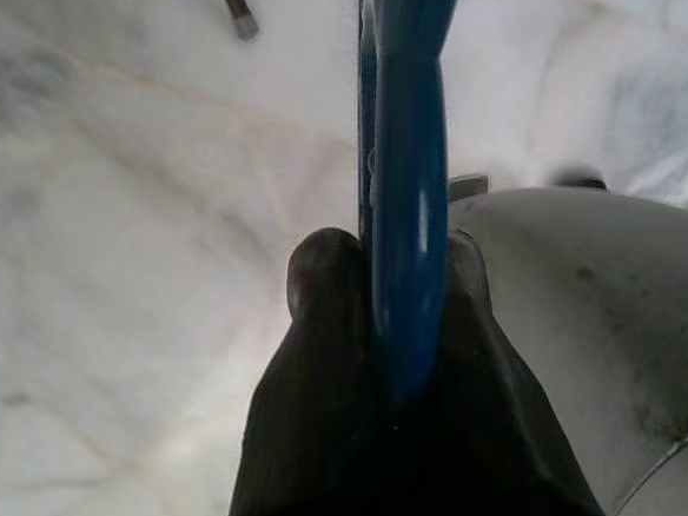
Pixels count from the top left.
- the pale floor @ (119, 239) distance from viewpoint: 56.3 centimetres
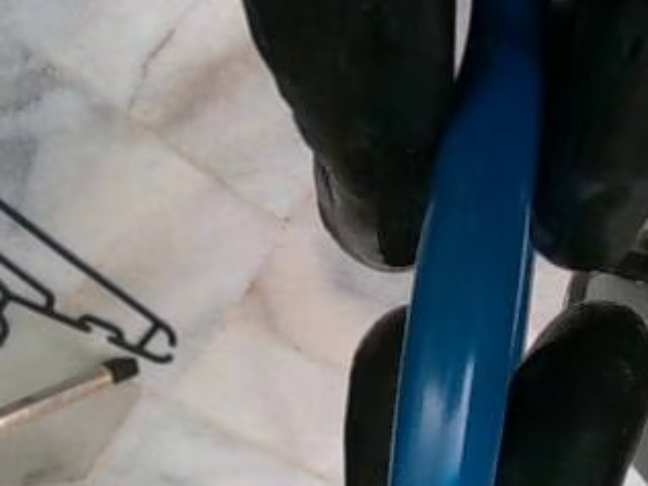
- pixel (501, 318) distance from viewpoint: 6.8 centimetres
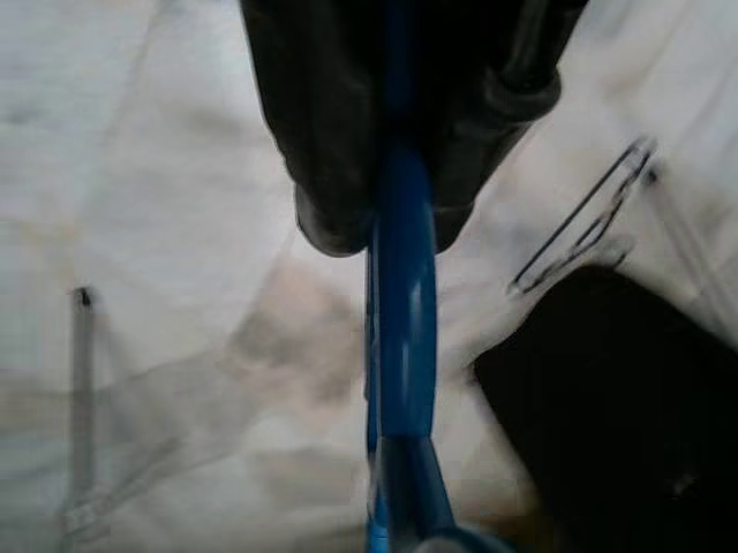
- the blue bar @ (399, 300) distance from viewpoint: 6.4 centimetres
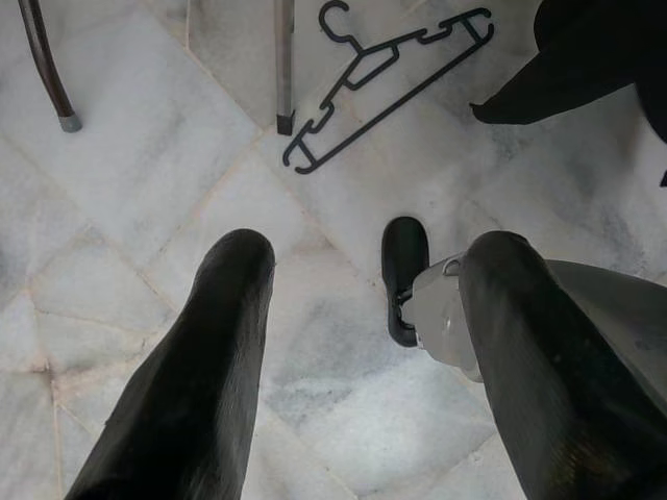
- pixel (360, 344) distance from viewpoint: 63.8 centimetres
